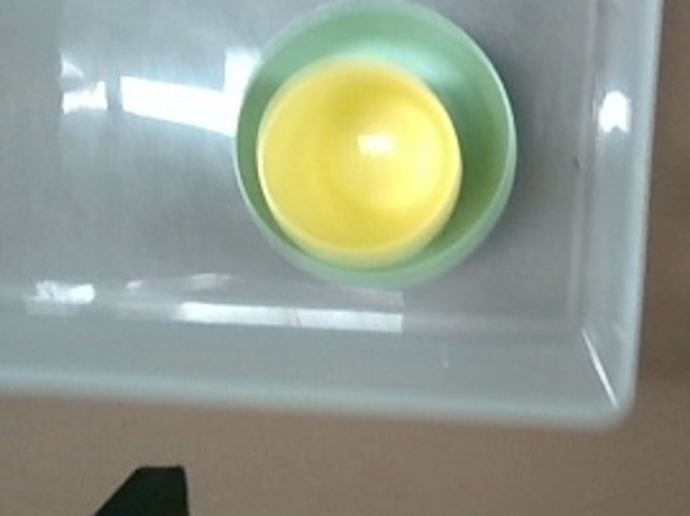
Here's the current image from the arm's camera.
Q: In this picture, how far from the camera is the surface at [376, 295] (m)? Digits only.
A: 0.479
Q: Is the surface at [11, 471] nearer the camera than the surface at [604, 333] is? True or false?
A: False
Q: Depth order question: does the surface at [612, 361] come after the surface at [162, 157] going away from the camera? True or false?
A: False
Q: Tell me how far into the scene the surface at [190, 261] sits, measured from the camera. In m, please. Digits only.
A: 0.490
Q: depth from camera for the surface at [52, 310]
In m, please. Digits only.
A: 0.501
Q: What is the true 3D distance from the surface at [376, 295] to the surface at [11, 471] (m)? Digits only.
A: 0.191
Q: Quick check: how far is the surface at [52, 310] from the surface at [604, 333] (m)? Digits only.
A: 0.258
